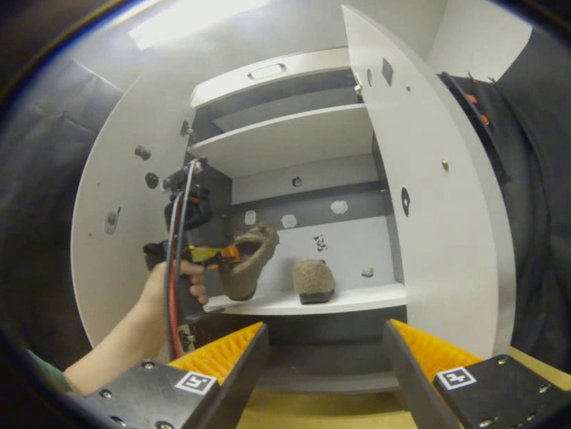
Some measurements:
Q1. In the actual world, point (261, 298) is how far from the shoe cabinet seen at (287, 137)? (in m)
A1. Taking depth into account, point (261, 298) and the shoe cabinet seen at (287, 137) are 0.475 meters apart.

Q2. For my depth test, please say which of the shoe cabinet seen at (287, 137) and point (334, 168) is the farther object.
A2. Of the shoe cabinet seen at (287, 137) and point (334, 168), the one sitting further away is point (334, 168).

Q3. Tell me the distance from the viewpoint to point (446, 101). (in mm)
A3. In this image, the depth of point (446, 101) is roughly 107 millimeters.

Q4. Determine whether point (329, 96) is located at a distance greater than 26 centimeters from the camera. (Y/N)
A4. Y

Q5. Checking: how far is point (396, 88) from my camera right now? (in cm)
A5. Looking through the camera, point (396, 88) is about 19.3 centimeters away.

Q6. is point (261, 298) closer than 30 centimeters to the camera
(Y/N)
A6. N

